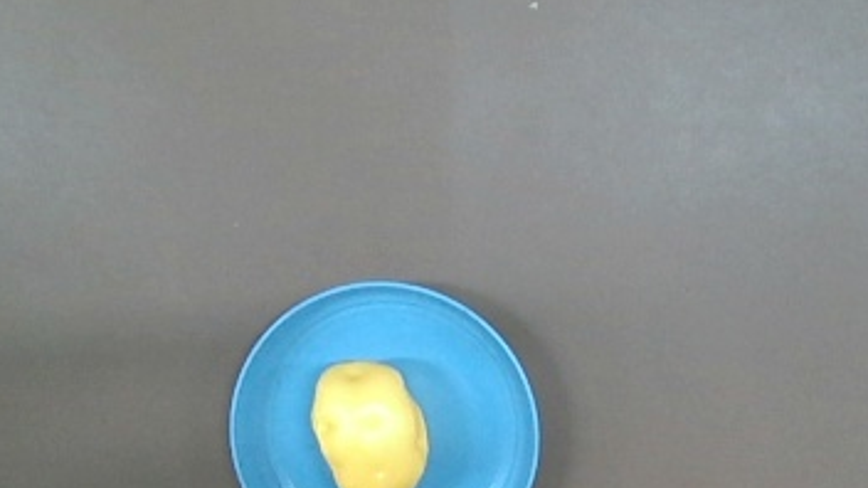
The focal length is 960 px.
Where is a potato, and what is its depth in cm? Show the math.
Pixel: (371, 432)
Opposite edges: (322, 449), (423, 415)
Size in pixels = √((423 − 322)² + (449 − 415)²) = 107 px
Real size ≈ 6.3 cm
Depth = focal length × real size ÷ size in pixels = 960 × 6.3 ÷ 107 = 56.5 cm
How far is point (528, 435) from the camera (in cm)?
59.9
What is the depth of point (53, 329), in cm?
62.5
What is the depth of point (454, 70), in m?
0.586
